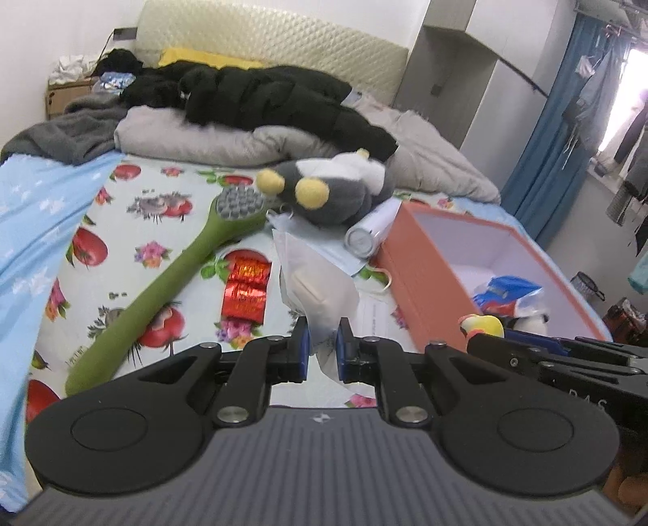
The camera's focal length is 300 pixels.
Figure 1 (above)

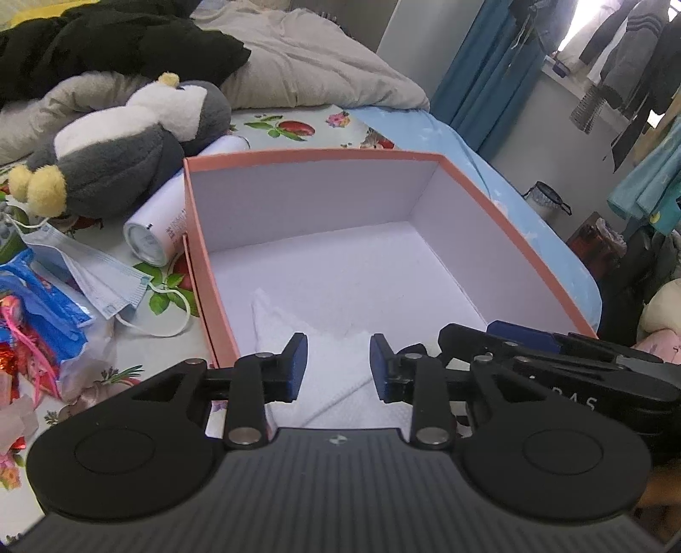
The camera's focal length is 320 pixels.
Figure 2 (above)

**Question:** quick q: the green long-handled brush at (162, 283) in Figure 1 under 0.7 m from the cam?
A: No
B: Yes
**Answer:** B

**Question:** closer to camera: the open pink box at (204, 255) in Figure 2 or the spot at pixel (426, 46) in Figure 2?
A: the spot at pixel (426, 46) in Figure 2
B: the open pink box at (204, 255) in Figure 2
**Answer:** B

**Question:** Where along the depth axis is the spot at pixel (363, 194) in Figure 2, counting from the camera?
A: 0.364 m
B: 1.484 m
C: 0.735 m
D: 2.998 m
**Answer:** A

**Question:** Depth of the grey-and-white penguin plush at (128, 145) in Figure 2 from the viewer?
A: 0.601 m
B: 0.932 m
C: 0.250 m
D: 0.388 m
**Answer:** C

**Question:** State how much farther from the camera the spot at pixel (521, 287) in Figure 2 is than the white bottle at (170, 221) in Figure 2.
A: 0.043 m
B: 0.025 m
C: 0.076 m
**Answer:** A

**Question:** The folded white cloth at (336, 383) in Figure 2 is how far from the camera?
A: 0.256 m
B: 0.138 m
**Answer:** A

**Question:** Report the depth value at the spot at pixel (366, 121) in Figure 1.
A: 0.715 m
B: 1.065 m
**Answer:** A

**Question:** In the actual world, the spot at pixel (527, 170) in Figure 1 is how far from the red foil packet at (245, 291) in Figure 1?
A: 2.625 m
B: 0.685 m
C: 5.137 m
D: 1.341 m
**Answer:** A

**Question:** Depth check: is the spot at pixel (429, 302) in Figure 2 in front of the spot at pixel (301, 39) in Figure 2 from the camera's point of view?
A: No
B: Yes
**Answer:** B

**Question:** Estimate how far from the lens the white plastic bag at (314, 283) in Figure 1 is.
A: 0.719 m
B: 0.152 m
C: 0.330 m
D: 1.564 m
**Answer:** B

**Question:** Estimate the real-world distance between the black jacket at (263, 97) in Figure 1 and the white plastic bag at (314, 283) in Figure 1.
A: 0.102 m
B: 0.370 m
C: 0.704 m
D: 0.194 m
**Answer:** C

